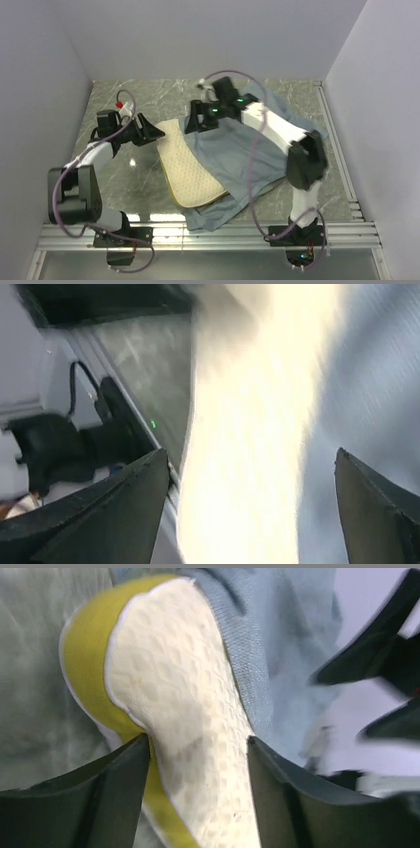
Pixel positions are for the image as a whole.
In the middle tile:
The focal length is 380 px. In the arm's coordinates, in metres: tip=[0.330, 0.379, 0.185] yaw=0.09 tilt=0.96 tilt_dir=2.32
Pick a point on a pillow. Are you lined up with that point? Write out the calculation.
Pillow: at (246, 425)
Going straight down, the gripper lands at: (348, 428)
Gap right in the picture ≈ -0.074 m
Gap up in the picture ≈ -0.007 m
Picture right, in the arm's axes = (cos(yaw), sin(yaw)) = (cos(0.09), sin(0.09)) = (0.996, 0.090)
Picture up, in the arm's axes = (-sin(yaw), cos(yaw)) = (-0.090, 0.996)
Move = gap right × picture right + gap up × picture up = -0.074 × (0.996, 0.090) + (-0.007) × (-0.090, 0.996) = (-0.073, -0.014) m
Target = tip + move = (0.330, 0.379) + (-0.073, -0.014) = (0.257, 0.365) m
Length of the move = √((-0.073)² + (-0.014)²) = 0.074 m
Lined up (within 0.02 m)? 0.074 ≥ 0.02, so no
